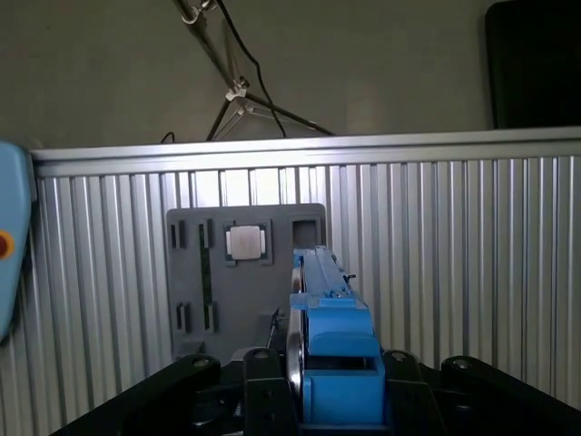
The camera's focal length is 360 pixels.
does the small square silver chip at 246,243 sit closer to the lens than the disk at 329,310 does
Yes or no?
no
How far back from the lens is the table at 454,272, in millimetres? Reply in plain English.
The table at 454,272 sits about 473 mm away.
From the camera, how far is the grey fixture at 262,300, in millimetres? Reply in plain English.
It's about 469 mm away.
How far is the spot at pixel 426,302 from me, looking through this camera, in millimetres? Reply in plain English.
About 476 mm from the camera.
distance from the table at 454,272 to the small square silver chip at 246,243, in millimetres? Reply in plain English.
Approximately 278 mm.
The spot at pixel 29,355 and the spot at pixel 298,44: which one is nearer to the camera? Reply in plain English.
I'd say the spot at pixel 29,355.
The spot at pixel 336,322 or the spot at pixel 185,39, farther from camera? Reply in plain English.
I'd go with the spot at pixel 185,39.
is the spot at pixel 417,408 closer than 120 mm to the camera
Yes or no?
yes
